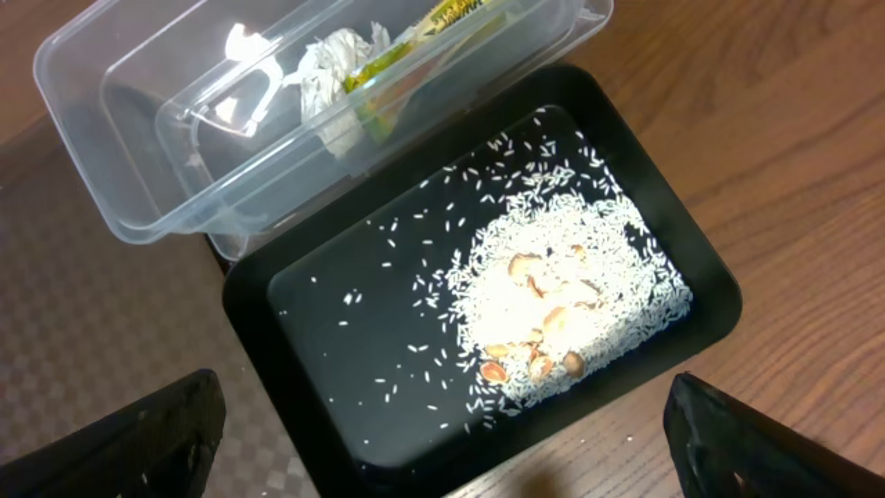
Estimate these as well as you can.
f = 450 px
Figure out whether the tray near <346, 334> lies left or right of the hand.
left
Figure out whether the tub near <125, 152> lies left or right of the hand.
left
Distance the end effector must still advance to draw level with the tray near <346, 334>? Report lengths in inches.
7.3 in
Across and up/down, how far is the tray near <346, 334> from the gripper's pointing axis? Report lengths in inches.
2.6 in to the left, then 4.5 in down
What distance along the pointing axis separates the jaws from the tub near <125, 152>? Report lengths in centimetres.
20.6 cm
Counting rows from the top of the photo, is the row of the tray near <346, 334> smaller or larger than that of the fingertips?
smaller
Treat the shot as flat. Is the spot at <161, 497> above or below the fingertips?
below
